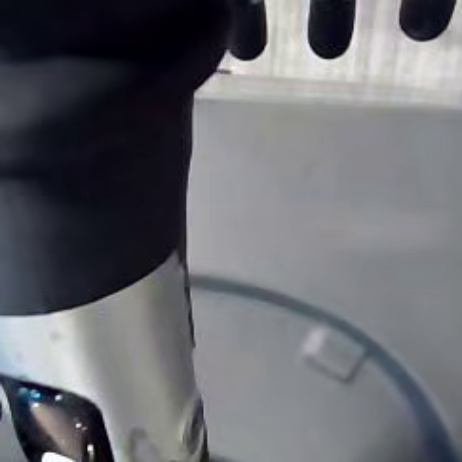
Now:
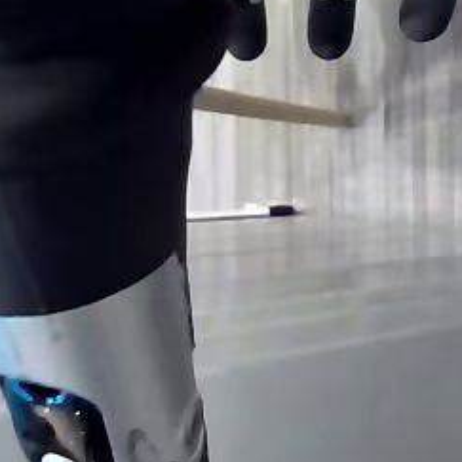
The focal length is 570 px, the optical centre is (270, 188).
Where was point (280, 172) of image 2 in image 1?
hidden
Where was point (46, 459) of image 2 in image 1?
on the gripper
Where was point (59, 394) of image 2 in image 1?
on the gripper
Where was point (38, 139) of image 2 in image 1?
on the gripper
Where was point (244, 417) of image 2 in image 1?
hidden
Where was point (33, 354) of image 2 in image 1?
on the gripper
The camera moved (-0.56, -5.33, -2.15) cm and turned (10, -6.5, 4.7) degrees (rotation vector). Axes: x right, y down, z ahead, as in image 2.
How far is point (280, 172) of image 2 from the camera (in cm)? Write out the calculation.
Match in image 1: hidden, so can't triangulate
Estimated depth ≈ 91.4 cm
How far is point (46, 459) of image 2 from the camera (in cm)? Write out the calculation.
Match in image 1: it moves with the camera, so can't triangulate
Estimated depth ≈ 6.0 cm
